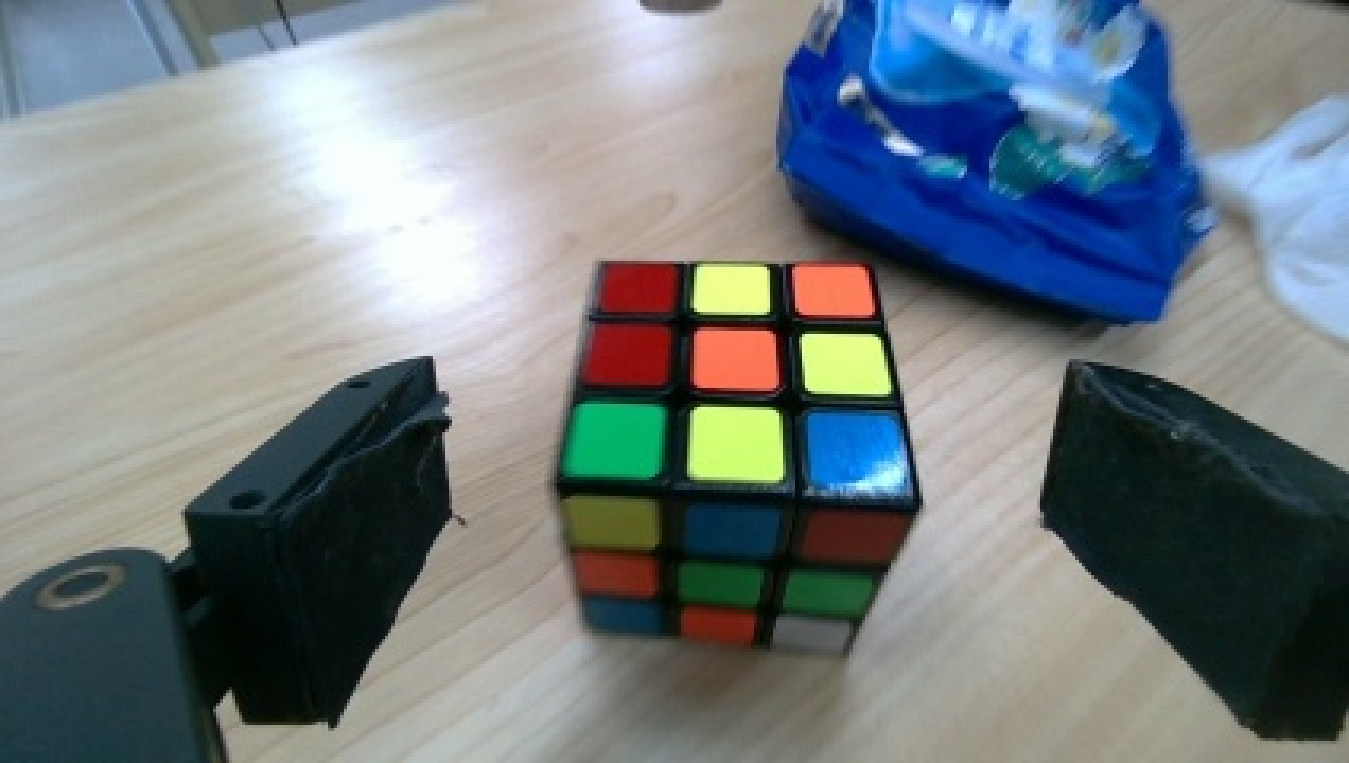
**Would the colour-tiled puzzle cube at pixel (736, 478) need a longer hook than the wipe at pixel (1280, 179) to pull it in to the camera?
(A) no
(B) yes**
(A)

**Would the wipe survive a crop that discards the right half of the image?
(A) no
(B) yes**
(A)

**If the wipe were pushed a little toward the right edge of the frame, would it get farther from the centre?
(A) no
(B) yes**
(B)

**Does nudging the blue pack on its left side, as the camera sees it, move it farther or closer, relative to the colour-tiled puzzle cube at pixel (736, 478)?
(A) closer
(B) farther**
(B)

**Consider two statements: the colour-tiled puzzle cube at pixel (736, 478) is to the right of the blue pack, and the colour-tiled puzzle cube at pixel (736, 478) is to the left of the blue pack. Which statement fails, the second claim or the first claim?
(A) the first claim
(B) the second claim**
(A)

**Under the rule 'ignore the colour-tiled puzzle cube at pixel (736, 478) unless it is the farther of it and the wipe from the lens', is the colour-tiled puzzle cube at pixel (736, 478) ignored?
(A) no
(B) yes**
(B)

